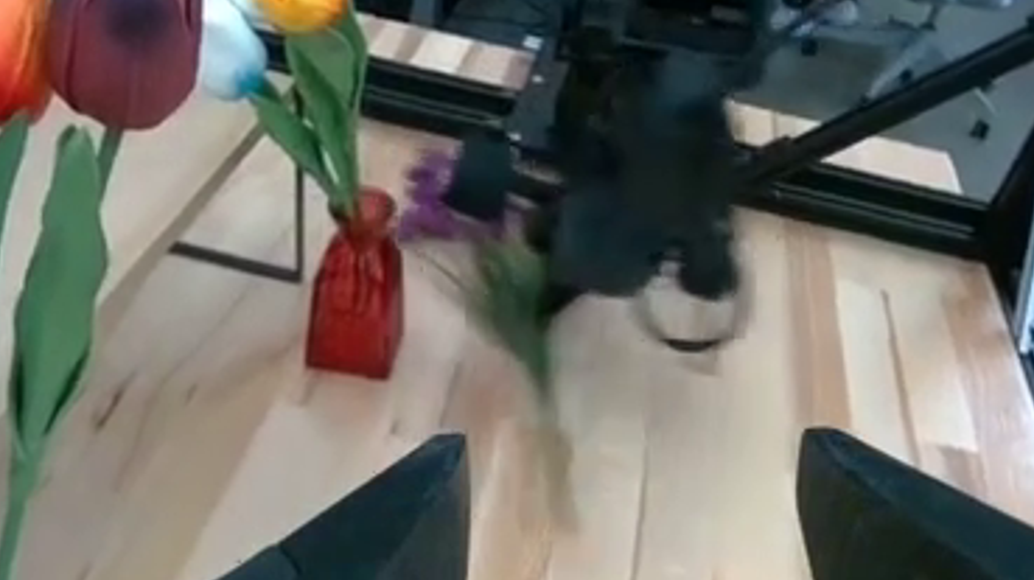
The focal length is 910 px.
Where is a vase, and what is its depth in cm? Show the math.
Position in the image: (360, 281)
Edge pixels: (314, 276), (403, 287)
Apparent span = sqrt((403 - 314)^2 + (287 - 276)^2) = 90 px
Actual span ≈ 5.1 cm
Distance from the camera = focal length * actual span / apparent span = 910 * 5.1 / 90 = 51.6 cm
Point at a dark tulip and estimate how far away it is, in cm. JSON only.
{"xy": [121, 37], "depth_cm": 21.6}
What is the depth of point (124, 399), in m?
0.51
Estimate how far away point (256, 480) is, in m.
0.49
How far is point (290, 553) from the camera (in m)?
0.07
